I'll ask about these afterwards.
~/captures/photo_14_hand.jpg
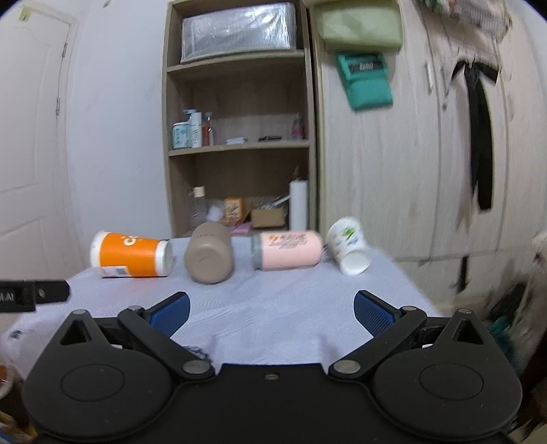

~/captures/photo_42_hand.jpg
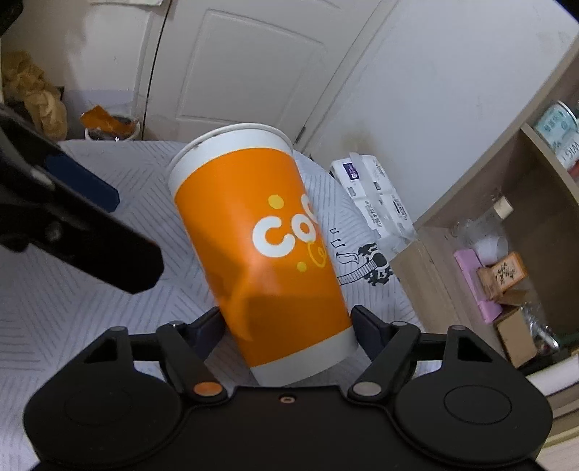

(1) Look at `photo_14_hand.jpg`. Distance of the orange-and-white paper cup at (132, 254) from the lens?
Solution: Close to 14.8 inches.
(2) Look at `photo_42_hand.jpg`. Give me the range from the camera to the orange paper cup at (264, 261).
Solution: Estimated at 5.0 inches.
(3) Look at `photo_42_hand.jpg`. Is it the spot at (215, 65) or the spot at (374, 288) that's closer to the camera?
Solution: The spot at (374, 288), I think.
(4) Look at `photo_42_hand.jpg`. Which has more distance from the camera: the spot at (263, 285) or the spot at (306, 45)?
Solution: The spot at (306, 45) is further.
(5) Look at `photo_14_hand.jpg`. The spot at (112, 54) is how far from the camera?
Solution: 37.7 inches, roughly.
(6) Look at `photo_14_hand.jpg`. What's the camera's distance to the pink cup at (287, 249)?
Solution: Around 16.0 inches.
